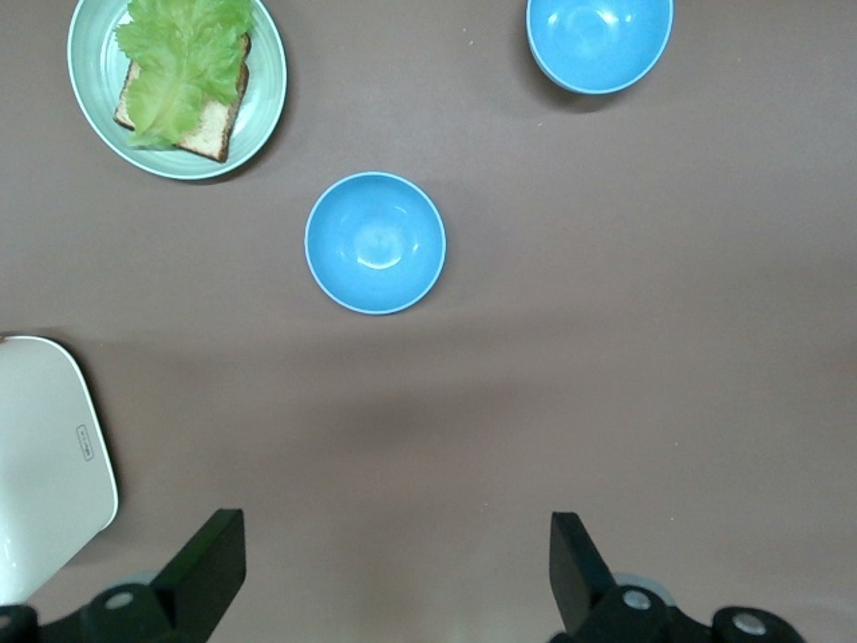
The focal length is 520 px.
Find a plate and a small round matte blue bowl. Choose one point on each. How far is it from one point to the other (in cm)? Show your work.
Plate: pixel (97, 59), depth ≈ 49.2 cm
Small round matte blue bowl: pixel (376, 237), depth ≈ 53.6 cm
Offset in the image plane ≈ 31.0 cm
Depth offset = 53.6 - 49.2 = 4.4 cm
Distance = √(offset in the image plane² + depth offset²) = √(31.0² + 4.4²) = 31.3 cm
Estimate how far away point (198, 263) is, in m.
0.543
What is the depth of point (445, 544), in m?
0.618
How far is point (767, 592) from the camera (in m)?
0.648
